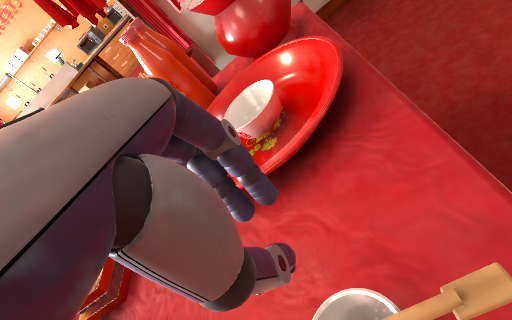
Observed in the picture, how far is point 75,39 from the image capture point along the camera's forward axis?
6804 millimetres

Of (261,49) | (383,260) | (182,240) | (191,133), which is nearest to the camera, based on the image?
(182,240)

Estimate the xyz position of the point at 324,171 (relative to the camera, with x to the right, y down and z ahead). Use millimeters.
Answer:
(92, 15, 420)

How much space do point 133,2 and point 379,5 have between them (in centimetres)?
145.9

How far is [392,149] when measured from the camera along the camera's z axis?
0.369 meters

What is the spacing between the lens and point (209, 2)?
63.4 centimetres

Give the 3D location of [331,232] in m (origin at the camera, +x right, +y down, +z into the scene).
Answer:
(0.086, 0.082, 0.357)

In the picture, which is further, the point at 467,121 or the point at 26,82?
the point at 26,82

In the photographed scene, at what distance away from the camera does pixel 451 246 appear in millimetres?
269

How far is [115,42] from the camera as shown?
253.41 inches

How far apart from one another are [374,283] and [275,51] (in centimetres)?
48.5

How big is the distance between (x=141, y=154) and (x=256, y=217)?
37.8 cm

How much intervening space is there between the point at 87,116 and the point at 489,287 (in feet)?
0.679

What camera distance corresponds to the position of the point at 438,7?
1.448 m

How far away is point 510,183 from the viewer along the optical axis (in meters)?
0.837

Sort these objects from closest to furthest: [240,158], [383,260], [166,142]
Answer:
1. [166,142]
2. [240,158]
3. [383,260]

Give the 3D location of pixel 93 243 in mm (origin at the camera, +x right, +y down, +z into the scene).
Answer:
(-33, 17, 63)

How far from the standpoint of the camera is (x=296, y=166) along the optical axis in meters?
0.464

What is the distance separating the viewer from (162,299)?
19.18 inches

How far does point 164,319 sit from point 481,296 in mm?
416

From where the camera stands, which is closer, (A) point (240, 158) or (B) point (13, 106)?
(A) point (240, 158)

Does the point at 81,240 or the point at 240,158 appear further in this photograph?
the point at 240,158

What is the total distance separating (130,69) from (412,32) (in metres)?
6.548
